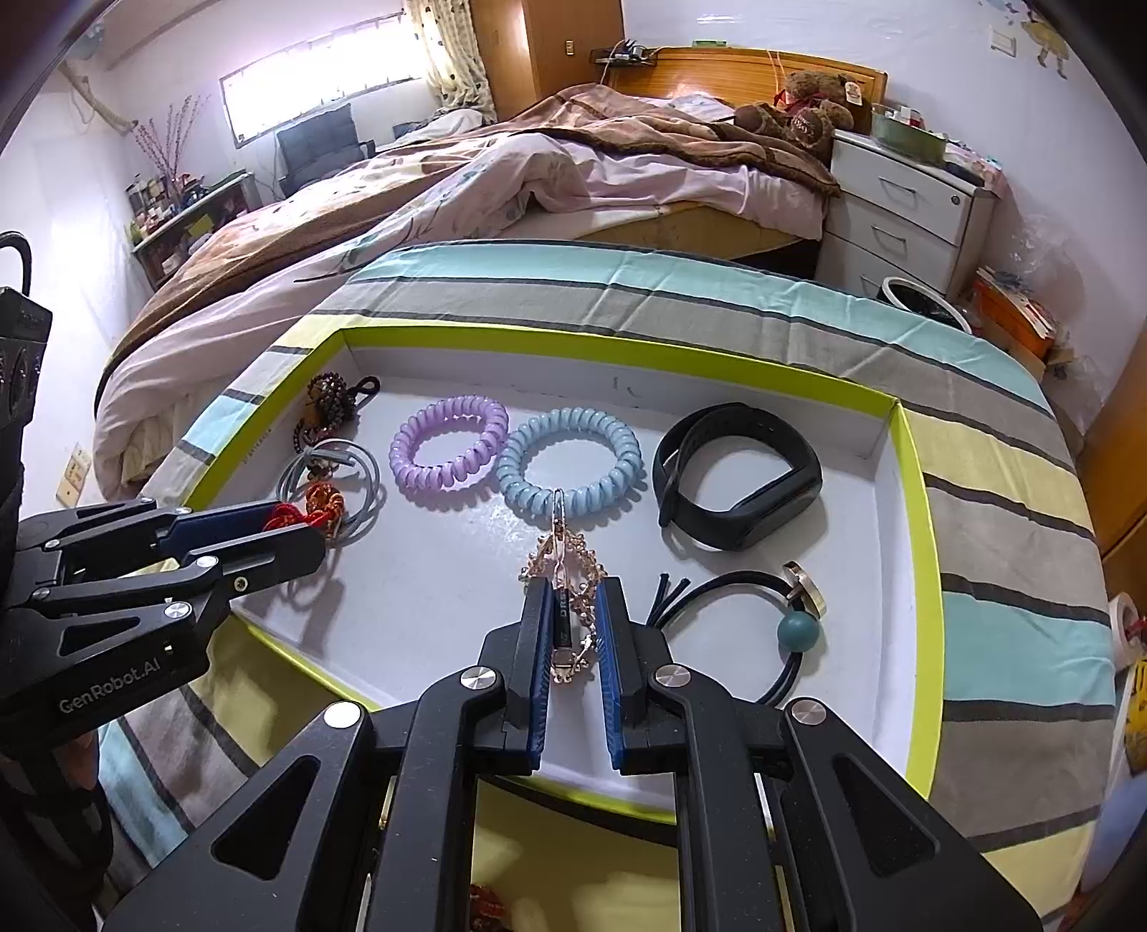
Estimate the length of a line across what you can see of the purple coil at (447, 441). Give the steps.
True size ≈ 5.3 cm
Opposite edges: (392, 470), (506, 412)
Apparent size = √((506 - 392)² + (470 - 412)²) = 128 px
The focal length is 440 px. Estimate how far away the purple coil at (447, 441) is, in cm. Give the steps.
Depth = focal length × true size / apparent size = 440 × 5.3 / 128 = 18.2 cm
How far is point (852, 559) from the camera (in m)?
0.13
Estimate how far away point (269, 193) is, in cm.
164.5
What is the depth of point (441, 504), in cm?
16.7
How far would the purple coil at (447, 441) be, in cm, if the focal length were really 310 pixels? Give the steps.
Depth = focal length × true size / apparent size = 310 × 5.3 / 128 = 12.8 cm
